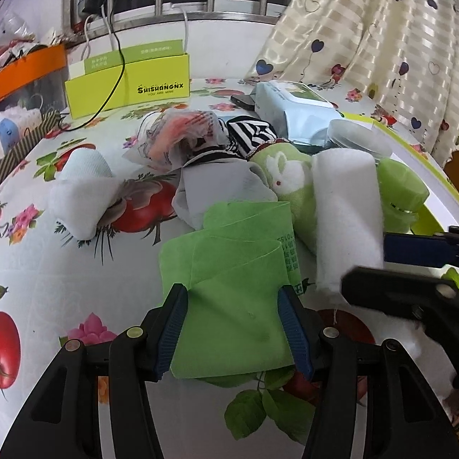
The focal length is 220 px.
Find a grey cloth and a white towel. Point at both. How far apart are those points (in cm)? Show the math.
Grey cloth: pixel (233, 179), depth ~ 12.9 cm
White towel: pixel (350, 216), depth ~ 11.2 cm
Gap across the image ~ 7.0 cm
Depth gap = 12.9 - 11.2 = 1.7 cm
Straight-line distance = sqrt(gap across the image**2 + depth gap**2) = sqrt(7.0**2 + 1.7**2) = 7.2 cm
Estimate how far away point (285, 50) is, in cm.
42.6
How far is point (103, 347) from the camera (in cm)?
6.9
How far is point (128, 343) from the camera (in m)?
0.068
